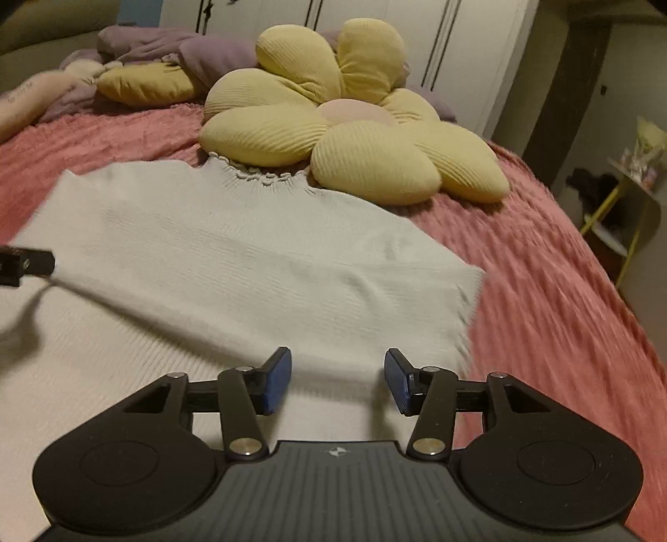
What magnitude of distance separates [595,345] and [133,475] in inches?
13.37

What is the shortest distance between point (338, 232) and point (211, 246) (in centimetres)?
10.4

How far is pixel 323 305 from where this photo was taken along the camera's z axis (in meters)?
0.20

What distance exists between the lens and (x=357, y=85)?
497mm

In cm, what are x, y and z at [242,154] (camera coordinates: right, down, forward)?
(-10.7, -14.5, 32.0)

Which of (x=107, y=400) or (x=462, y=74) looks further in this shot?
(x=462, y=74)

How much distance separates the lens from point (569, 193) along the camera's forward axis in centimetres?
162.4

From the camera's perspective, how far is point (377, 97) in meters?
0.52

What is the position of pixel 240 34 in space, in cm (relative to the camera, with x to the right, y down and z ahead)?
(-63.7, -163.0, 149.1)

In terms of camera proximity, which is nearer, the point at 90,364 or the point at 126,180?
the point at 90,364

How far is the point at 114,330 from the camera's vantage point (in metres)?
0.15

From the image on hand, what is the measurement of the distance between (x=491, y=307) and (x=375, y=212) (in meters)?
0.14

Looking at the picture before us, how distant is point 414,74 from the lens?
5.076 ft

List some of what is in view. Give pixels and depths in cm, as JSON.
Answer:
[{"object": "pale grey ribbed knit garment", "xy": [250, 259], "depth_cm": 21.8}, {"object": "pink bed", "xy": [563, 292], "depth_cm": 27.9}]

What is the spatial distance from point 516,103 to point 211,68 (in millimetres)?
3563

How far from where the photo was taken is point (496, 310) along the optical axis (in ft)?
0.76

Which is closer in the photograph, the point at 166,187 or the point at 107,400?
the point at 107,400

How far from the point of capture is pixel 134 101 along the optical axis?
0.49 meters
